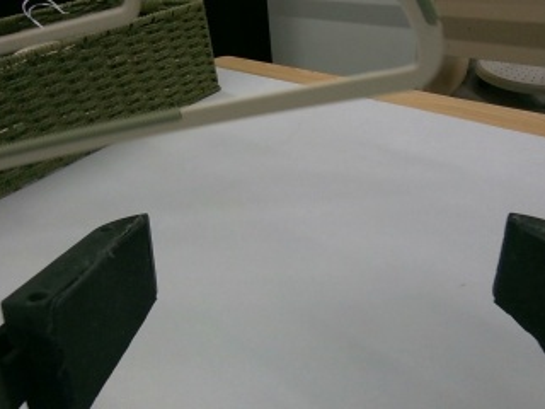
Tell me the distance from the viewpoint to the point at (482, 19). (in millimetres) Just the number. Answer: 1218
Given the basket seen at (103, 70) and the point at (486, 379), return the one closer to the camera. Answer: point at (486, 379)
What is the distance between the camera and the point at (75, 363), in millimetres? Just the number. Answer: 66
